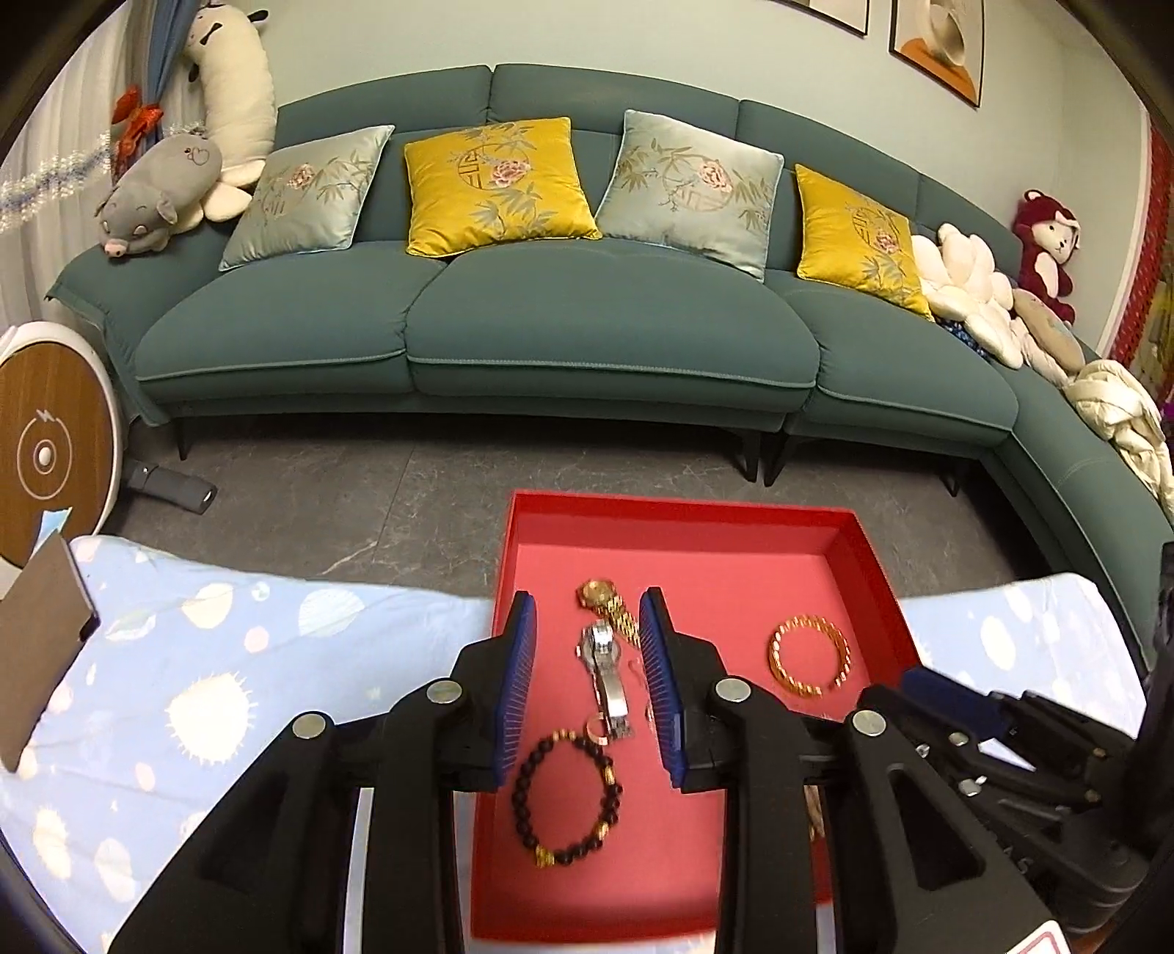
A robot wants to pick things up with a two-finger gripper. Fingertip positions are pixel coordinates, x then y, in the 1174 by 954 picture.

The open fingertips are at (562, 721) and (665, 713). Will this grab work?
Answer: Yes

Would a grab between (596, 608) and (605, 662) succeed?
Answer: No

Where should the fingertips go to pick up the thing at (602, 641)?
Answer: [[550, 681], [664, 697]]

